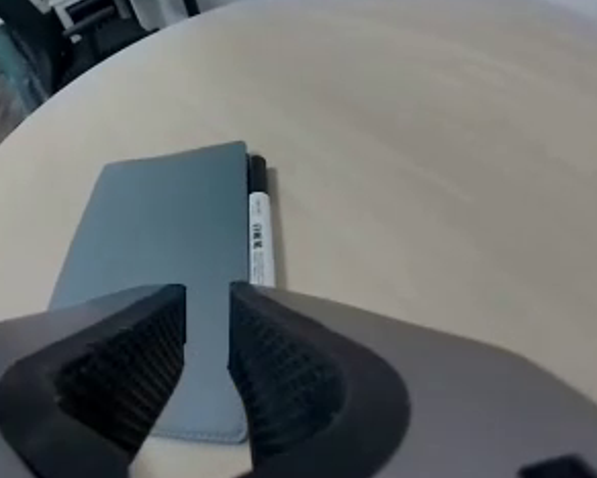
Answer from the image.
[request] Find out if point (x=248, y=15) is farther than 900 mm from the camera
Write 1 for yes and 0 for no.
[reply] 0
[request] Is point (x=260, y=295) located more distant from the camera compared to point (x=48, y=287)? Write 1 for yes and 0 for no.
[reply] 0
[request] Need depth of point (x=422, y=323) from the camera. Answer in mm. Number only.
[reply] 190
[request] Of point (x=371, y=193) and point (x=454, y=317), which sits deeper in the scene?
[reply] point (x=371, y=193)
